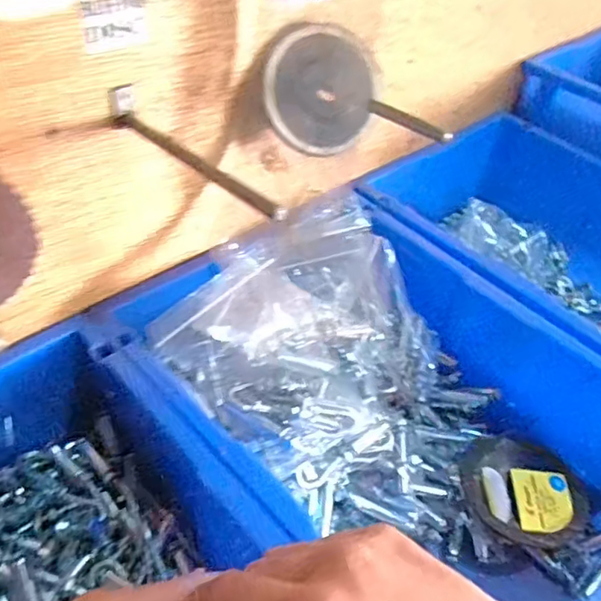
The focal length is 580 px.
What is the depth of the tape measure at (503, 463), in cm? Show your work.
Edges: (463, 493), (586, 493)
Physical size: about 10.8 cm
Size in the image = 586 - 463 = 123 px
Depth = focal length * physical size / size in the image = 580 * 10.8 / 123 = 50.9 cm
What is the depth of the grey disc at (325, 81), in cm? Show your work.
Edges: (319, 24), (319, 156)
Physical size: about 10.2 cm
Size in the image = 156 - 24 = 132 px
Depth = focal length * physical size / size in the image = 580 * 10.2 / 132 = 44.8 cm
